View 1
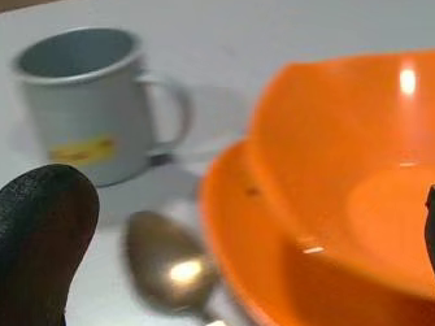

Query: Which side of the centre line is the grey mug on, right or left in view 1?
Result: left
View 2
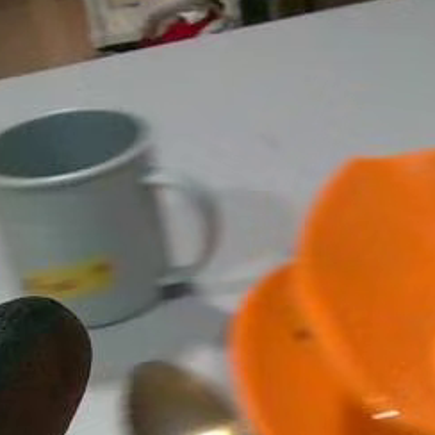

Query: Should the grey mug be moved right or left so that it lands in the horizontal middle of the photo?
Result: right
